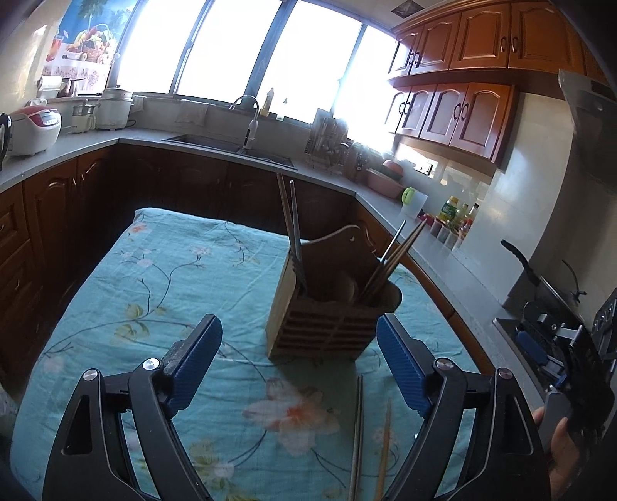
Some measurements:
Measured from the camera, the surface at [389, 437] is 22 centimetres away.
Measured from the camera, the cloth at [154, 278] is 34 centimetres away.
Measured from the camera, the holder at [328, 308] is 26 centimetres away.
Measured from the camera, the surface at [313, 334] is 28 centimetres away.
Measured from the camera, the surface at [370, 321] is 29 centimetres away.
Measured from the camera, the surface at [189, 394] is 7 centimetres away.
